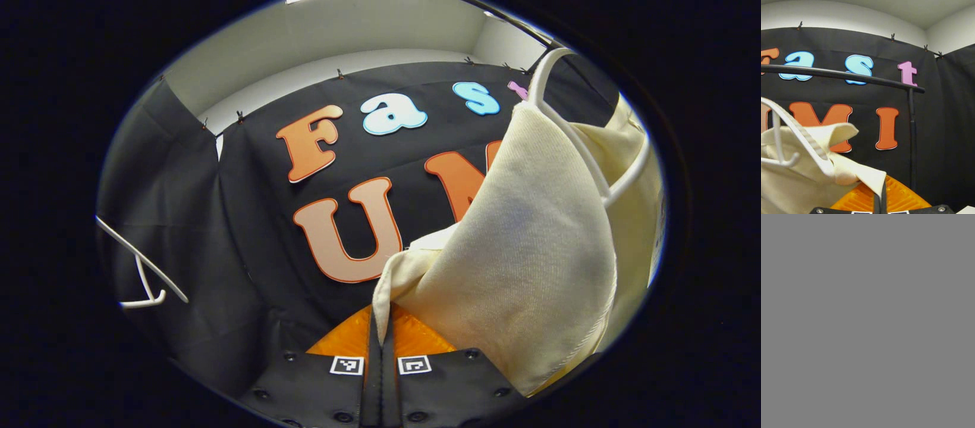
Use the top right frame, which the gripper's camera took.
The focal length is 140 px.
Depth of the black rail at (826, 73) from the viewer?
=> 10.0 inches
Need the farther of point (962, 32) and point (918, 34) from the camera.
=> point (918, 34)
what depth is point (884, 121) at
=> 36.6 inches
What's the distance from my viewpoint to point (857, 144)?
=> 32.8 inches
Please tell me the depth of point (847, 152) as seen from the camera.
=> 31.5 inches
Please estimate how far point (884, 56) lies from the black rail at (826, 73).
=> 35.1 inches
